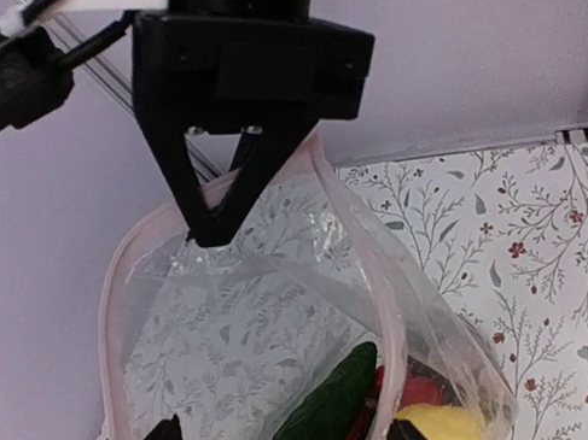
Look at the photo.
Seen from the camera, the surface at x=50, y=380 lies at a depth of 525 millimetres.
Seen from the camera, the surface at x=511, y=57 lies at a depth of 432 millimetres.
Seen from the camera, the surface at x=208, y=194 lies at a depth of 167 millimetres.
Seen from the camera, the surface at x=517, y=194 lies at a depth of 422 millimetres.
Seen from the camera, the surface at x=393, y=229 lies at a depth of 495 millimetres.
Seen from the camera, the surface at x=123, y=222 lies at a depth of 670 millimetres.
